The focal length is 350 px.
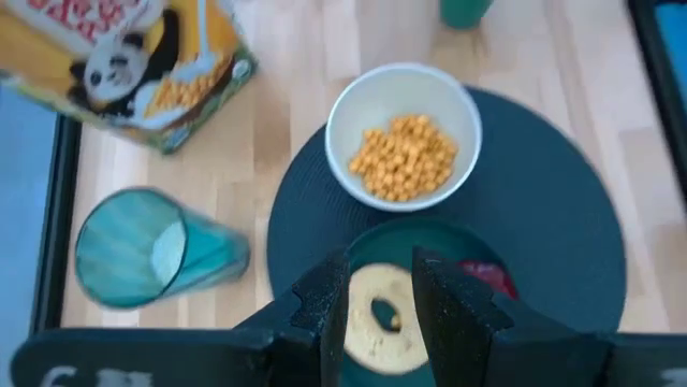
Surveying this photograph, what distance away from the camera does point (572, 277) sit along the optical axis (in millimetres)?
358

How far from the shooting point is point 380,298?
1.174 feet

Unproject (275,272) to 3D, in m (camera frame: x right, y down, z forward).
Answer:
(-0.081, 0.086, 0.394)

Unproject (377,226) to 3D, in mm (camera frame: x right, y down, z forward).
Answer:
(32, 30, 360)

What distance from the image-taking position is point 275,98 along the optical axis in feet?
1.464

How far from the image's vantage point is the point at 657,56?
0.401m

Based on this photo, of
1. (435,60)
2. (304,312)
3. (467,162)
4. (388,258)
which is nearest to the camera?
(304,312)

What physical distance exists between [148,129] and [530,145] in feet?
1.424

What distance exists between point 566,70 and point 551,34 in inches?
2.00

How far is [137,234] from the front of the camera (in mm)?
294

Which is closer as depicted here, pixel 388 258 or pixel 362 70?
pixel 388 258

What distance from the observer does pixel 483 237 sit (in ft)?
1.237

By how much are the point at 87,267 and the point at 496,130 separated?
415mm

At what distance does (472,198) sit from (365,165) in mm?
126

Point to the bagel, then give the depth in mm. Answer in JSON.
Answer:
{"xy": [378, 316], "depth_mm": 354}

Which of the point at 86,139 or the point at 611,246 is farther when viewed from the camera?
the point at 86,139

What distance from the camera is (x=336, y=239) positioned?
1.296ft

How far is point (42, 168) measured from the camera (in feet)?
1.462
